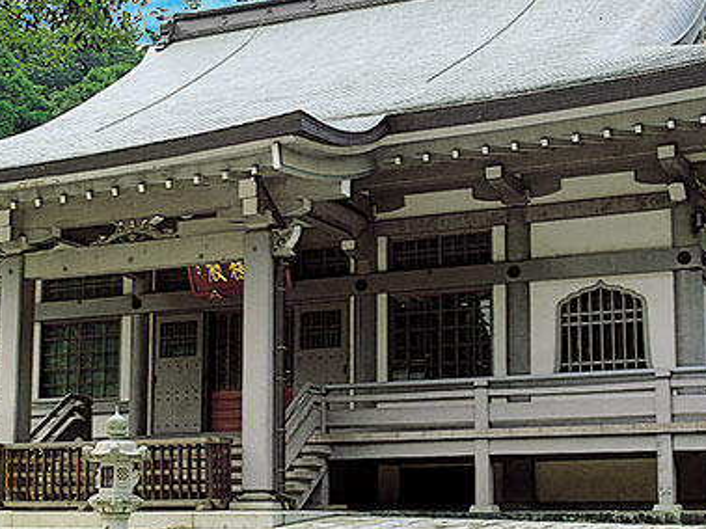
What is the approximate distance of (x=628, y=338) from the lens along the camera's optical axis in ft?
52.0

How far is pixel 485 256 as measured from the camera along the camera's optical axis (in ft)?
54.9

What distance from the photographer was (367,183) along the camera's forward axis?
16.5 m

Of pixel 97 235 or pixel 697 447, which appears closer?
pixel 697 447

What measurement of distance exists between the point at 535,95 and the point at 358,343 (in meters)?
4.48

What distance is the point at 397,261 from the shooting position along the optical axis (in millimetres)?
17258

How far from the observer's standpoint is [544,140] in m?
14.6

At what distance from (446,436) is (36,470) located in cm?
471

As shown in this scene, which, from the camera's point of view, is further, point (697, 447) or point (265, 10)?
point (265, 10)

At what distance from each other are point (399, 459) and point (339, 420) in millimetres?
897

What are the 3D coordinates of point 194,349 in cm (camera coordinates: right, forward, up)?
(-221, 1857, -118)

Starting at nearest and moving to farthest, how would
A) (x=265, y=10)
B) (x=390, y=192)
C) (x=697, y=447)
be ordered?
(x=697, y=447) → (x=390, y=192) → (x=265, y=10)

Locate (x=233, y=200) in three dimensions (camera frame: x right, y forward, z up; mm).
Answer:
(-1337, 14943, 720)

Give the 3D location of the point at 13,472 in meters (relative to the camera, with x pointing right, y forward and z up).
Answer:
(-3.92, 15.33, -2.40)

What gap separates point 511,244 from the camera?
16.4m

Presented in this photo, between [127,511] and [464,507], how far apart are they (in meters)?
6.31

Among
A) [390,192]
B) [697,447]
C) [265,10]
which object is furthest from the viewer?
[265,10]

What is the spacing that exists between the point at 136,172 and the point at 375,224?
3.60 metres

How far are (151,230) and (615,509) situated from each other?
21.3ft

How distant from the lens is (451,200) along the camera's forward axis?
16.8 m

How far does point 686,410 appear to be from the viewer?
14470mm

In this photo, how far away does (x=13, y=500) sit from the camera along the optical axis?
1527 cm

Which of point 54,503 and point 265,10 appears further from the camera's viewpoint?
point 265,10
